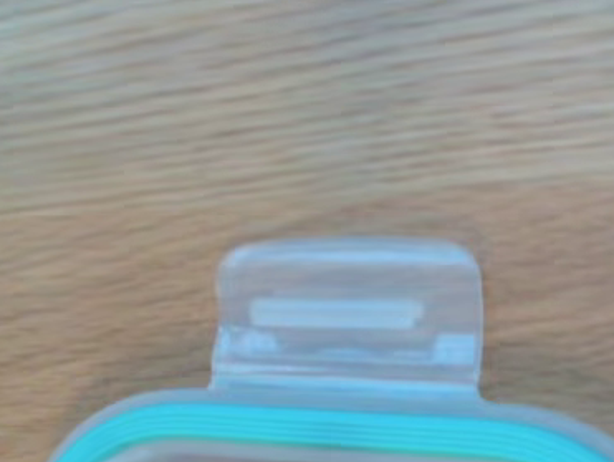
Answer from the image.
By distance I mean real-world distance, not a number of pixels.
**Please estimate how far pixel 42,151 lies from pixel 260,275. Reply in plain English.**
5.6 cm

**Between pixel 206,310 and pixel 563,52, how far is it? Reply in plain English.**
approx 7.9 cm

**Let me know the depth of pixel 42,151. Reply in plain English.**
Close to 20.6 cm.

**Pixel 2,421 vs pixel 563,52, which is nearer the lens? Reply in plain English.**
Pixel 563,52, by the look of it.

